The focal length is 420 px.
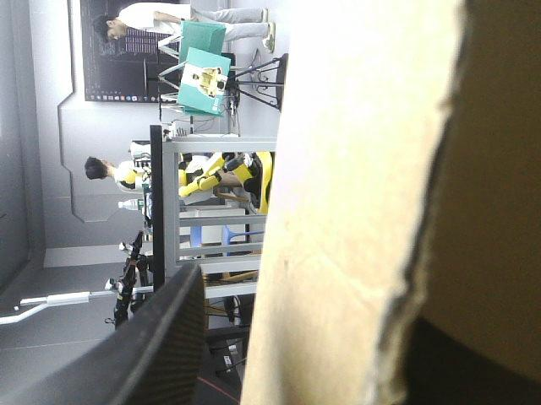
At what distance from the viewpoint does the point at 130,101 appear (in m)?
4.15

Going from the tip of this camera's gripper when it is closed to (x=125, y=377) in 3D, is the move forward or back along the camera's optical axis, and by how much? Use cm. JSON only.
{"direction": "back", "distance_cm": 5.5}

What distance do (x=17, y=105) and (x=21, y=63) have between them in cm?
39.3

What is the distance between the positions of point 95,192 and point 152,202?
8.941 feet

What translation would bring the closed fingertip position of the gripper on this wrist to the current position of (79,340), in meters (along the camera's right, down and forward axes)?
(-1.391, 1.151, 3.014)

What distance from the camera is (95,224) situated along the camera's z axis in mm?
4003

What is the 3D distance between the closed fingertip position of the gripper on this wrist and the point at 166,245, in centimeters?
150.0

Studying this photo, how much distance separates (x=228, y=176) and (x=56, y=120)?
1911 mm

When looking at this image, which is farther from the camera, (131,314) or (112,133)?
(112,133)

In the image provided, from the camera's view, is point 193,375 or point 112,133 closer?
point 193,375

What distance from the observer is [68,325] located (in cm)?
328.6

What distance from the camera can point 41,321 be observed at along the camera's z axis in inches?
129.73

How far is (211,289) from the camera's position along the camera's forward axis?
177.8cm

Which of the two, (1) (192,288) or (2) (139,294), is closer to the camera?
(1) (192,288)

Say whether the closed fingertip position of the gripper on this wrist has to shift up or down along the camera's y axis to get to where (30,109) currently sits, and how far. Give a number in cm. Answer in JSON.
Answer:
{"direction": "up", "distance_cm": 70.8}

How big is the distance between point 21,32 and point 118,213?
1.88 m

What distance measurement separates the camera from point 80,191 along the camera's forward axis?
13.063ft

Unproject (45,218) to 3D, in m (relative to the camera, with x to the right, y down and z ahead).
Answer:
(-2.057, 0.339, 3.913)

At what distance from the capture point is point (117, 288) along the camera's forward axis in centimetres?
154.7

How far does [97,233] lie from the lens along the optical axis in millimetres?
4003

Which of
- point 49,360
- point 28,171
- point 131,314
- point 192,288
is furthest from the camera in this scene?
point 28,171

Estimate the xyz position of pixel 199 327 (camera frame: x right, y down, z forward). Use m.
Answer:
(-0.017, 0.038, 0.109)

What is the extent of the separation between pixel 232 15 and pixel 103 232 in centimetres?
232.8

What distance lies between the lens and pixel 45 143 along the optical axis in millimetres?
3951

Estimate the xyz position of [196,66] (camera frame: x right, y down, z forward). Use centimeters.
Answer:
(-53.2, -87.2, 315.4)

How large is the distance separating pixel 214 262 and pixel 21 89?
305.9 cm

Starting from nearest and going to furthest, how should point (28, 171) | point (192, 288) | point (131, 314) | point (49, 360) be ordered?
point (192, 288)
point (131, 314)
point (49, 360)
point (28, 171)
